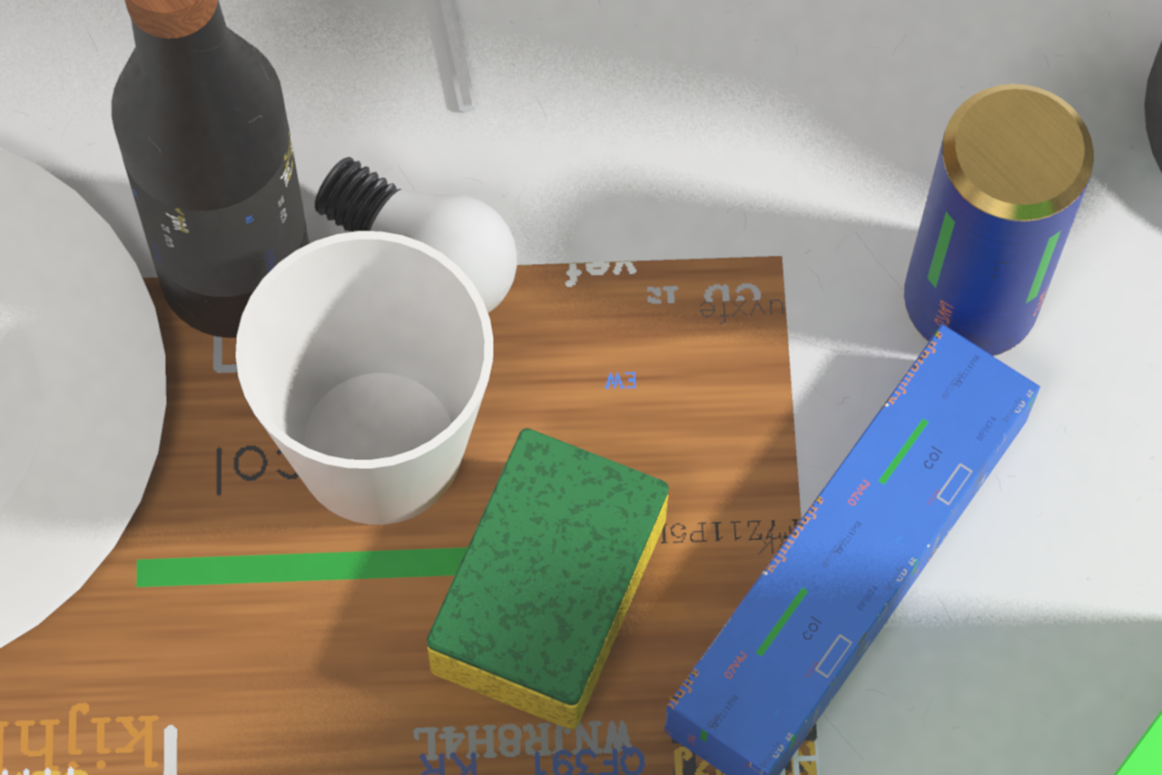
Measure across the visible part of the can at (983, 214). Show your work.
Actual size ≈ 5.1 cm
Endpoints: (927, 199), (1066, 236)
Apparent size = √((1066 - 927)² + (236 - 199)²) = 144 px
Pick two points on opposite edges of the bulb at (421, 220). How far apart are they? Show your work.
Actual size ≈ 8.2 cm
Endpoints: (331, 169), (514, 274)
Apparent size = √((514 - 331)² + (274 - 169)²) = 211 px
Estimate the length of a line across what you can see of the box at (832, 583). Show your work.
Actual size ≈ 18.5 cm
Endpoints: (708, 762), (992, 355)
Apparent size = √((992 - 708)² + (762 - 355)²) = 496 px
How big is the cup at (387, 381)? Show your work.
Actual size ≈ 10.5 cm
Endpoints: (295, 252), (455, 476)
Apparent size = √((455 - 295)² + (476 - 252)²) = 275 px
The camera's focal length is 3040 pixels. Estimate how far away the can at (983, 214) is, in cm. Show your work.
Distance = focal length · actual size / apparent size = 3040 · 5.1 / 144 = 107.7 cm
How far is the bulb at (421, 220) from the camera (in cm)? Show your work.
Distance = focal length · actual size / apparent size = 3040 · 8.2 / 211 = 118.1 cm
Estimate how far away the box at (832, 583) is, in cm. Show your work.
Distance = focal length · actual size / apparent size = 3040 · 18.5 / 496 = 113.4 cm
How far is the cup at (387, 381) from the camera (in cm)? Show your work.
Distance = focal length · actual size / apparent size = 3040 · 10.5 / 275 = 116.1 cm
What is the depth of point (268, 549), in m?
1.142
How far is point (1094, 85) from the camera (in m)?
1.219
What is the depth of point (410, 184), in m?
1.200
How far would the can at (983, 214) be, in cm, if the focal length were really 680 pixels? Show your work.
Distance = focal length · actual size / apparent size = 680 · 5.1 / 144 = 24.1 cm
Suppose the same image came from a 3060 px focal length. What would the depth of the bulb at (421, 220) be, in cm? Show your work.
Distance = focal length · actual size / apparent size = 3060 · 8.2 / 211 = 118.9 cm
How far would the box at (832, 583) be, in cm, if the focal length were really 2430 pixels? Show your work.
Distance = focal length · actual size / apparent size = 2430 · 18.5 / 496 = 90.6 cm
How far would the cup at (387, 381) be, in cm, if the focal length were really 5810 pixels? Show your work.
Distance = focal length · actual size / apparent size = 5810 · 10.5 / 275 = 221.8 cm
